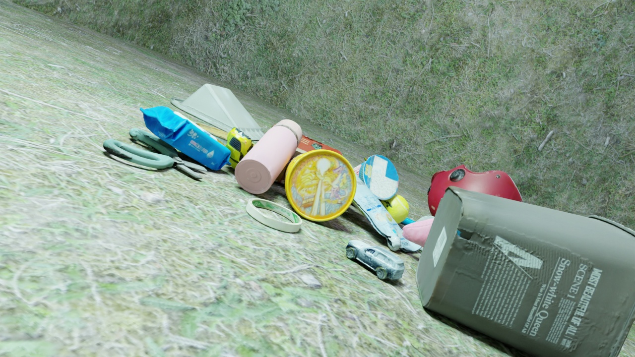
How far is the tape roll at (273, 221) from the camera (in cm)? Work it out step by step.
Edges: (246, 203), (300, 227)
Actual size ≈ 8.7 cm
Size in pixels = √((300 − 246)² + (227 − 203)²) = 59 px
Focal length ≈ 460 px
Distance = focal length × actual size / size in pixels = 460 × 8.7 / 59 = 67.8 cm
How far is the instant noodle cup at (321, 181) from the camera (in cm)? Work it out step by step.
Edges: (284, 183), (356, 183)
Actual size ≈ 12.6 cm
Size in pixels = 356 − 284 = 72 px
Distance = focal length × actual size / size in pixels = 460 × 12.6 / 72 = 80.5 cm
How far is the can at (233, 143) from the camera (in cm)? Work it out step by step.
Edges: (199, 123), (241, 159)
Actual size ≈ 10.9 cm
Size in pixels = √((241 − 199)² + (159 − 123)²) = 55 px
Distance = focal length × actual size / size in pixels = 460 × 10.9 / 55 = 91.2 cm
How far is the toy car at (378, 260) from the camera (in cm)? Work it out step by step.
Edges: (348, 241), (401, 277)
Actual size ≈ 9.1 cm
Size in pixels = √((401 − 348)² + (277 − 241)²) = 64 px
Distance = focal length × actual size / size in pixels = 460 × 9.1 / 64 = 65.4 cm
